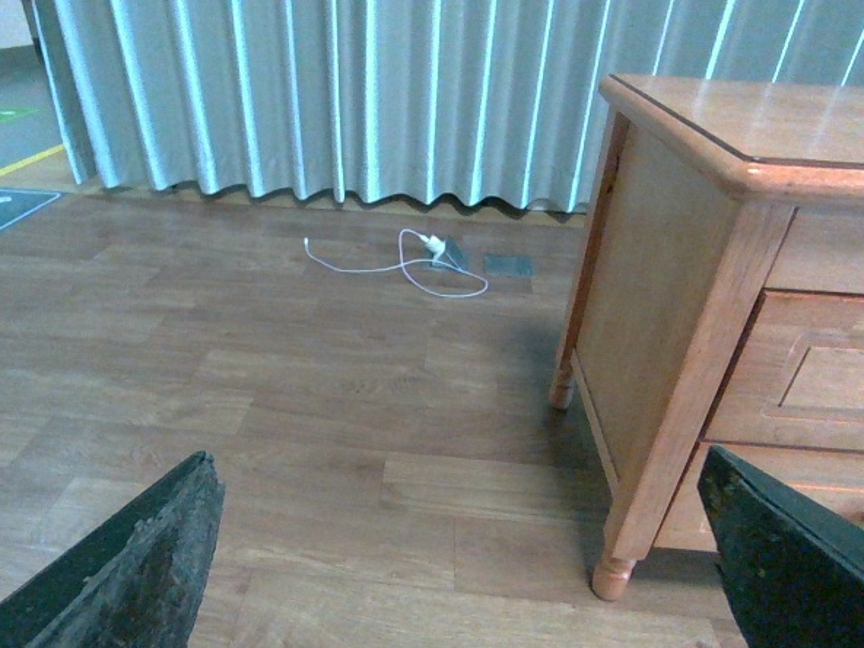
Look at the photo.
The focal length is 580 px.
(1) Figure out whether the dresser lies left or right of the hand.
Solution: right
(2) how far is the dresser in front of gripper along the direction its pointing
Report lengths in cm. Digits only.
Solution: 32.9
